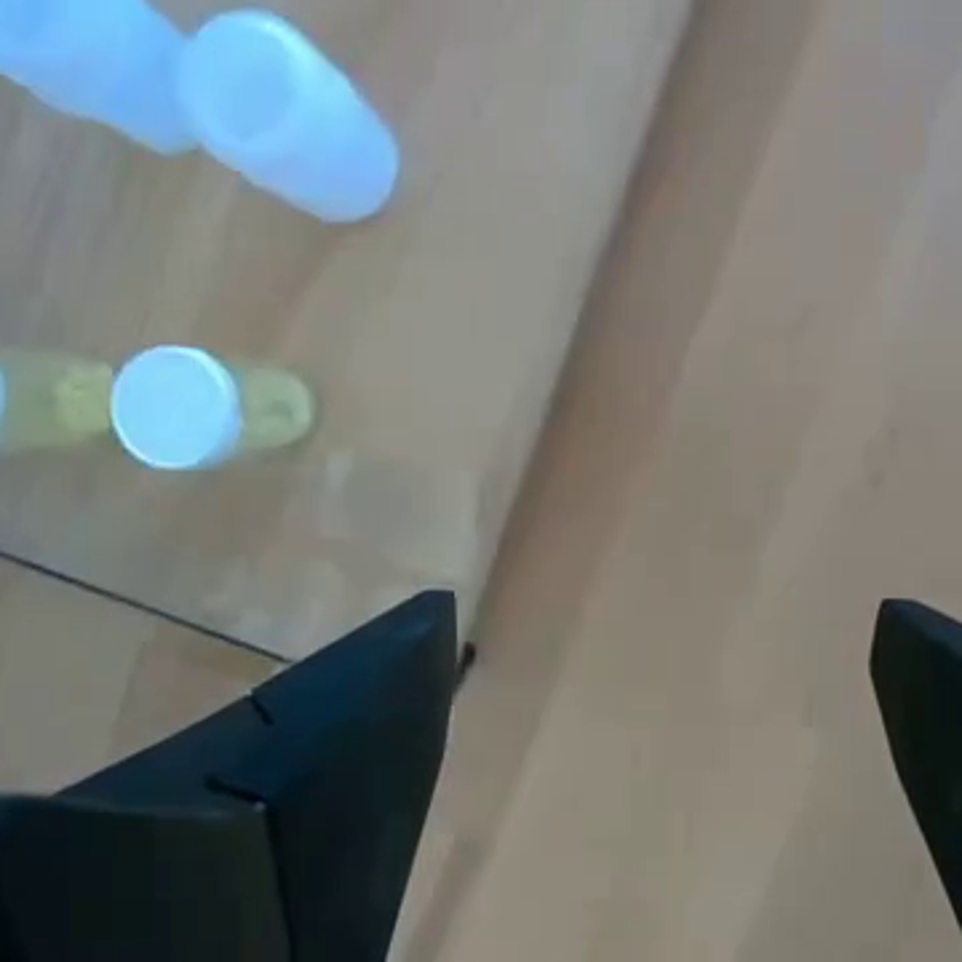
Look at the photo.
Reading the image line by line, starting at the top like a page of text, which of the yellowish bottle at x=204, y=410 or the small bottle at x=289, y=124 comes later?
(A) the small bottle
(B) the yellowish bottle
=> B
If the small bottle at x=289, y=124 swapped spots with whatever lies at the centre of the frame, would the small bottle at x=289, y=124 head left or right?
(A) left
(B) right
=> B
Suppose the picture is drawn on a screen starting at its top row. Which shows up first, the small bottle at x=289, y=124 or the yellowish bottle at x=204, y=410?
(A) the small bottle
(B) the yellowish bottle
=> A
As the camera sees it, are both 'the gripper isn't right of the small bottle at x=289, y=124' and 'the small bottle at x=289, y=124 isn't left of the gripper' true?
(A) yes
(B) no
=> B
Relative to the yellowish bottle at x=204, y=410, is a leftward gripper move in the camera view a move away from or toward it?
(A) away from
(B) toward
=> B
